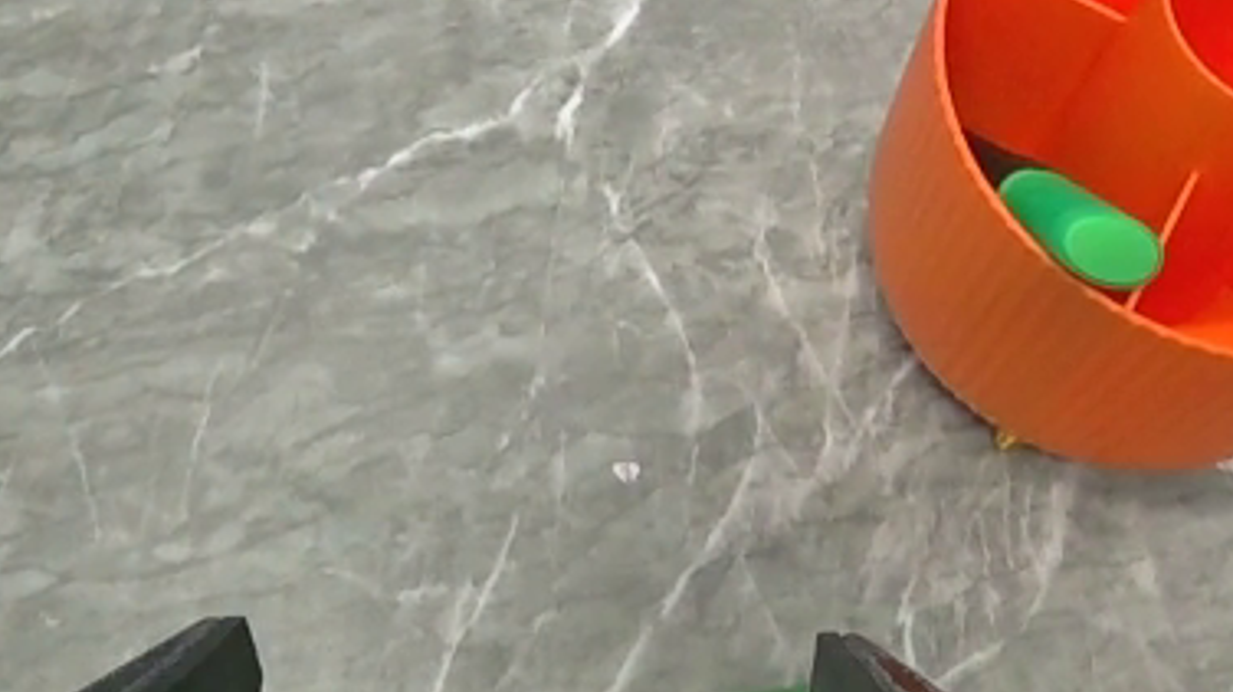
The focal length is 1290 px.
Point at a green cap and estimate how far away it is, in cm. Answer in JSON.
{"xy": [1080, 231], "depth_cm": 27.4}
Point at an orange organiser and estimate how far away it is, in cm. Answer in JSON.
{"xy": [1182, 54], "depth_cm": 27.3}
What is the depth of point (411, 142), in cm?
39.5
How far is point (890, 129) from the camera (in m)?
0.34
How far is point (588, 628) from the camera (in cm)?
34.8
